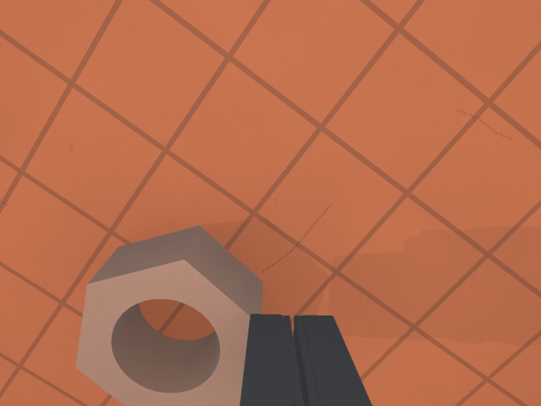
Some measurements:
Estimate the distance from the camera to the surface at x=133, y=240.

11.1 centimeters

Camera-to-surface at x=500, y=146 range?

10.3 centimeters

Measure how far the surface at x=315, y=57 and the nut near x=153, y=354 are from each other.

8.2 centimeters

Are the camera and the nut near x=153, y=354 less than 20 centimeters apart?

yep

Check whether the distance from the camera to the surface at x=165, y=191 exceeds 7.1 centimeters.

yep

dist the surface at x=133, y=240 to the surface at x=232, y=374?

4.1 centimeters

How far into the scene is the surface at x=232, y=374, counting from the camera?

9.8 centimeters

